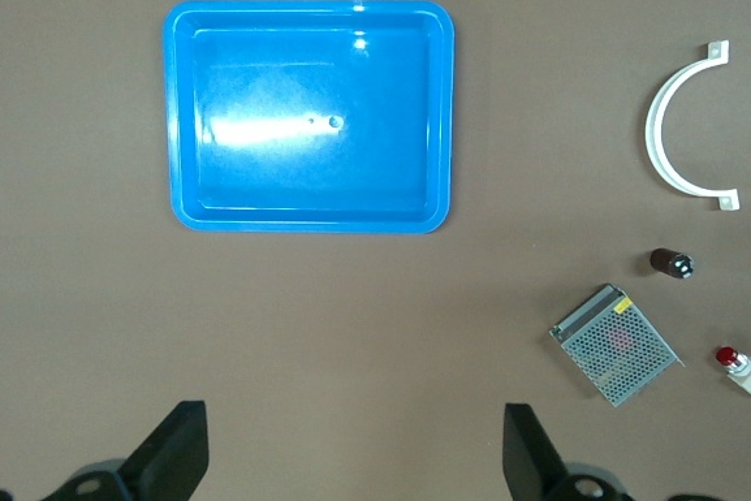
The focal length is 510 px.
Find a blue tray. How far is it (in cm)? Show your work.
Position in the image: (311, 106)
Edges: (168, 116), (450, 116)
Apparent size = 450 - 168 = 282 px
True size ≈ 33.0 cm
Distance = focal length * true size / apparent size = 510 * 33.0 / 282 = 59.7 cm
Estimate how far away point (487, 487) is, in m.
0.682
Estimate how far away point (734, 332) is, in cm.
64.5
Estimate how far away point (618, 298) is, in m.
0.601
